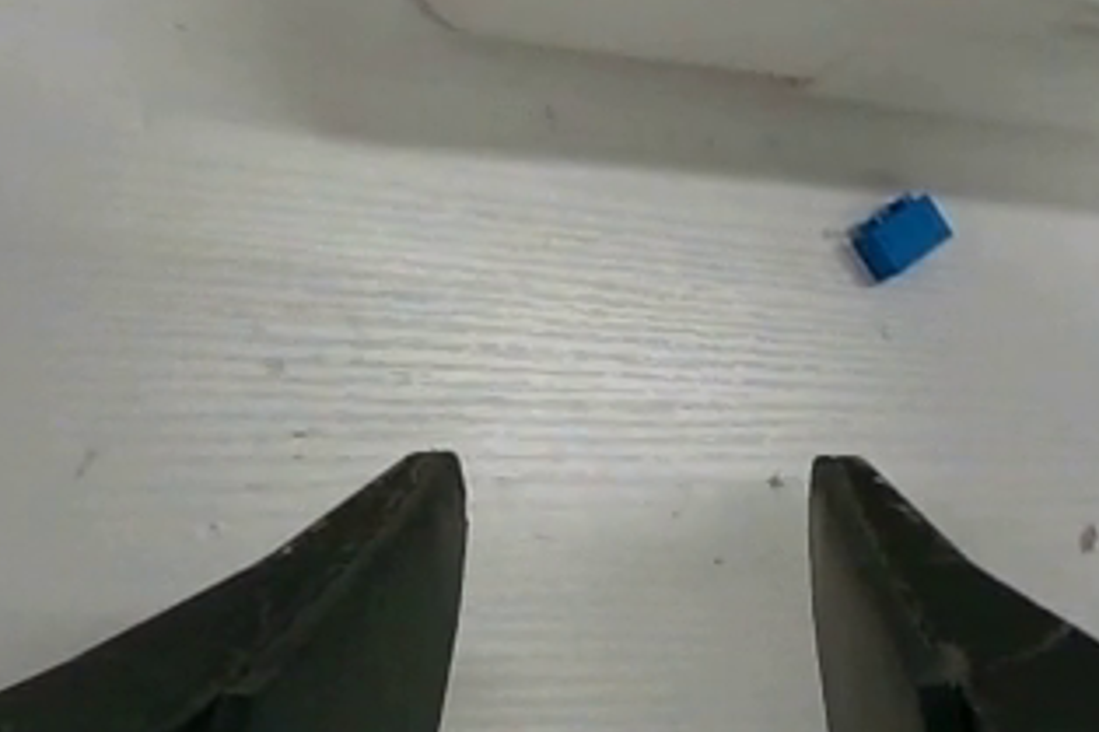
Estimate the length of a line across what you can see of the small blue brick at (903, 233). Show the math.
Real size ≈ 1.8 cm
Opposite edges: (862, 261), (937, 211)
Size in the image = sqrt((937 - 862)^2 + (261 - 211)^2) = 90 px
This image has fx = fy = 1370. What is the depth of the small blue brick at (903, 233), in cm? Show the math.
Distance from the camera = focal length * real size / size in the image = 1370 * 1.8 / 90 = 27.4 cm
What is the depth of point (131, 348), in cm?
19.5
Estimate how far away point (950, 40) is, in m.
0.228
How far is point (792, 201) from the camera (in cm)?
25.2
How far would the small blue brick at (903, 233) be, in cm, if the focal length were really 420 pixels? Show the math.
Distance from the camera = focal length * real size / size in the image = 420 * 1.8 / 90 = 8.4 cm
